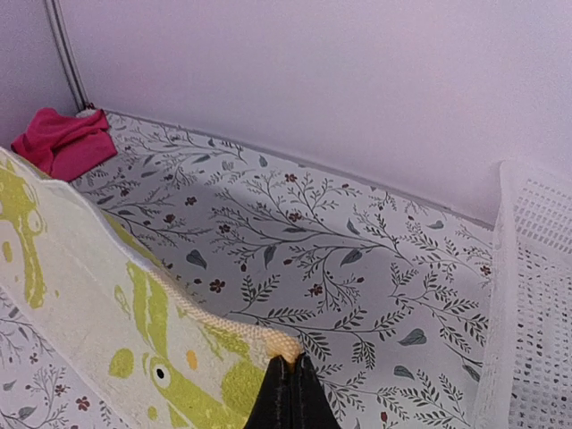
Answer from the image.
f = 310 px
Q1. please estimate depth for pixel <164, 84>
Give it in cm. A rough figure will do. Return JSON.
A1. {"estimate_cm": 51}

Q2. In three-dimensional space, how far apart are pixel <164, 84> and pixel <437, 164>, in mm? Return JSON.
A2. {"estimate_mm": 490}

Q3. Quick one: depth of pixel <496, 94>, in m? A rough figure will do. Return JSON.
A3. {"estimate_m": 0.28}

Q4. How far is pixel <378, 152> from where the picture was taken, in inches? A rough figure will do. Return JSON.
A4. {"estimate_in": 16}

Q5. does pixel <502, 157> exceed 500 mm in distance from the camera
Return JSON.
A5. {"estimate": false}

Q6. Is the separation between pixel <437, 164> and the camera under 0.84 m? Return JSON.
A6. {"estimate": true}

